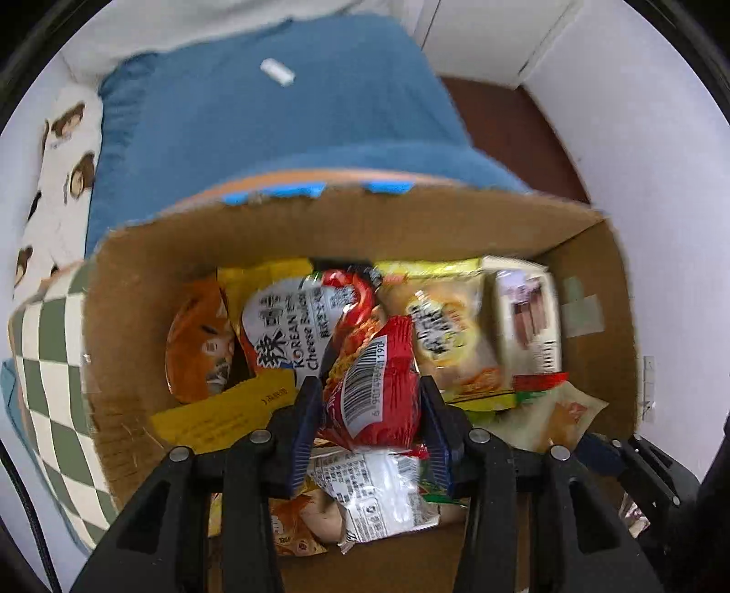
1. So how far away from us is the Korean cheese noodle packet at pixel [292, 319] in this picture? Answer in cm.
16.9cm
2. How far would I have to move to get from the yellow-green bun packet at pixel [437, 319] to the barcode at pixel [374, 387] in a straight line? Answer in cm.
9.0cm
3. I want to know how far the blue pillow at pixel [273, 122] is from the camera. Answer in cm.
56.0cm
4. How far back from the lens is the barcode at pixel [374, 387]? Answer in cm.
10.3cm
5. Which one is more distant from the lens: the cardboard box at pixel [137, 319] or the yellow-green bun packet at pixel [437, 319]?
the yellow-green bun packet
